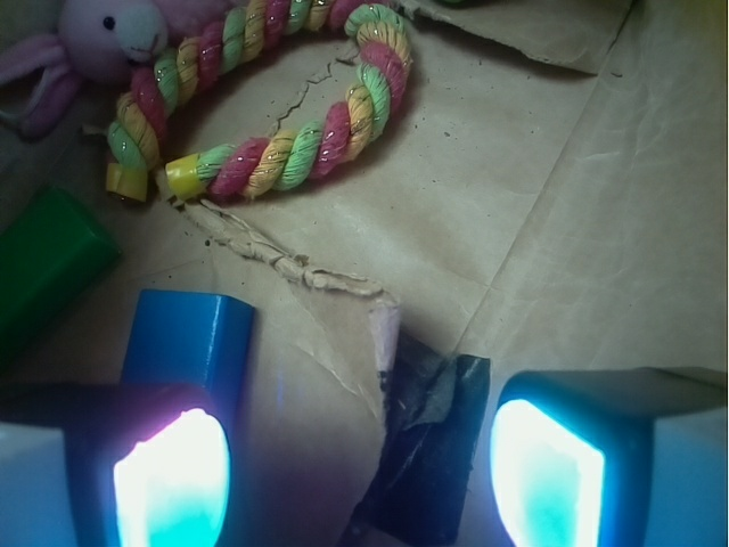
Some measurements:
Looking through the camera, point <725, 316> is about 0.103m away.
